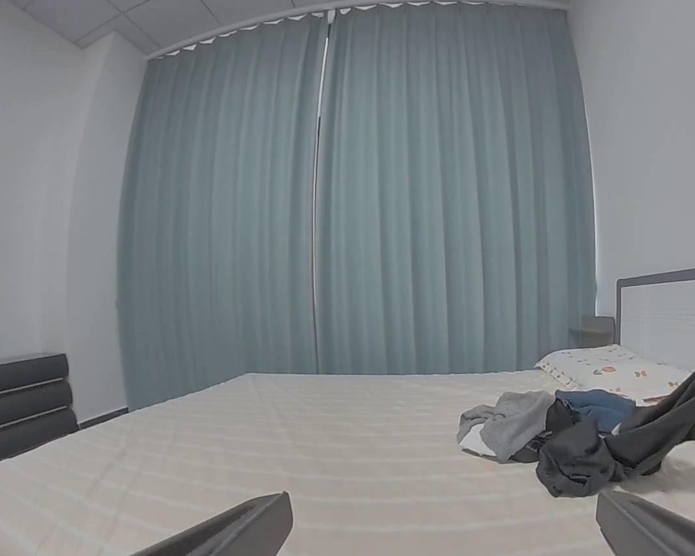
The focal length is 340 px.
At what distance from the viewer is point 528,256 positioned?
5.765ft

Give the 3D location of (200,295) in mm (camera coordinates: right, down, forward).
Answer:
(-986, 94, 2252)

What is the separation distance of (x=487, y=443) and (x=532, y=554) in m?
0.305

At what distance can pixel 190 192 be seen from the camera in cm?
234.4

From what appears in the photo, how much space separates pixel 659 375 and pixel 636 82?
4.527 ft

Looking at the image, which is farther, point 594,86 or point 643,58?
point 594,86

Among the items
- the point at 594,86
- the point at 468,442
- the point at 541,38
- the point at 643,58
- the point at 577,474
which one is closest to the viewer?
the point at 577,474

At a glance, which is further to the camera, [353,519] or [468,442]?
[468,442]

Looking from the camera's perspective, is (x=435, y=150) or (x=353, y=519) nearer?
(x=353, y=519)

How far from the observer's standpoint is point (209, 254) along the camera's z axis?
225.5 centimetres

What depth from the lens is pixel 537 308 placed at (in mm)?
1726

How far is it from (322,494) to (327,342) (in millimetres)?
1481

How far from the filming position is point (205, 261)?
225.9 centimetres

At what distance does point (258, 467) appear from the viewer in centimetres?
65.1

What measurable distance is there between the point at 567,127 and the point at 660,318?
1380mm

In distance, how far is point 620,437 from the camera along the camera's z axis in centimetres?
38.9

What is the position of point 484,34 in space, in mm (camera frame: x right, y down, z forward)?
(806, -1698, 1933)

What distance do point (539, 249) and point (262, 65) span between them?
88.89 inches

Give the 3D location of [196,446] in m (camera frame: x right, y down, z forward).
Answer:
(-0.400, 0.398, 0.776)

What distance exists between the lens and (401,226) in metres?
1.947

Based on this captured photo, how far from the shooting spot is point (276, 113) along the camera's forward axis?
7.295 feet

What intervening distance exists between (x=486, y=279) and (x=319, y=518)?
163.5 centimetres

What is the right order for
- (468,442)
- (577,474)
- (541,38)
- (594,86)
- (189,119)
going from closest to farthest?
1. (577,474)
2. (468,442)
3. (594,86)
4. (541,38)
5. (189,119)
